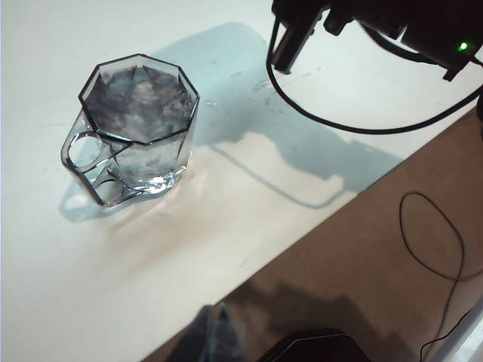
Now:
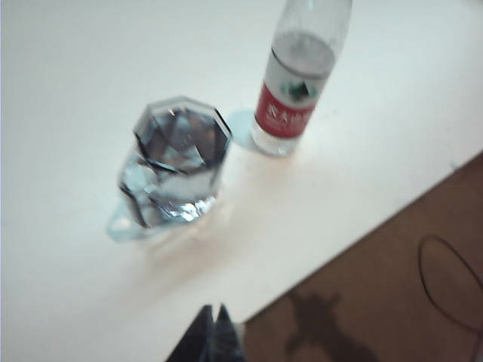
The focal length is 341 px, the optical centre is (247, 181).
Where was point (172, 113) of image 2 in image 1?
[126, 73]
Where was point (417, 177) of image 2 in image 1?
[404, 137]
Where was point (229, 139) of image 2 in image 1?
[195, 101]
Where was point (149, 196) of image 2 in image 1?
[106, 170]
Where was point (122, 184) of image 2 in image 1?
[68, 160]
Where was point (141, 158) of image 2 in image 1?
[89, 129]
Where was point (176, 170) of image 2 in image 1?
[132, 141]
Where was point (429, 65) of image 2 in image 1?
hidden
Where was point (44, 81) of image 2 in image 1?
out of view
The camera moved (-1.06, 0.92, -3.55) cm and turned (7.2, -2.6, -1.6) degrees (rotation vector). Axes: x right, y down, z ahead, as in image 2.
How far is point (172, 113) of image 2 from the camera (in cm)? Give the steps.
In image 1: (126, 73)
Lens distortion: small
Corrected for the turn = (126, 73) rotated by (-7.2, 2.6, 1.6) degrees = (149, 117)
Shift in x = 149 - 172 = -23 px
Pixels from centre = 149 - 247 = -98 px
Depth = (focal length * move right - pixels from centre * move ahead) / shift = (341 * (-1.06) - (-98) * (-3.55)) / (-23) = (-361.46 - 347.9) / (-23) = -709.36 / (-23) = 30.8 cm
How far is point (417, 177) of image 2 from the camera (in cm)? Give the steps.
In image 1: (404, 137)
Lens distortion: small
Corrected for the turn = (404, 137) rotated by (-7.2, 2.6, 1.6) degrees = (422, 184)
Shift in y = 184 - 177 = 7 px, too small to triangulate
Depth ≈ 45.2 cm
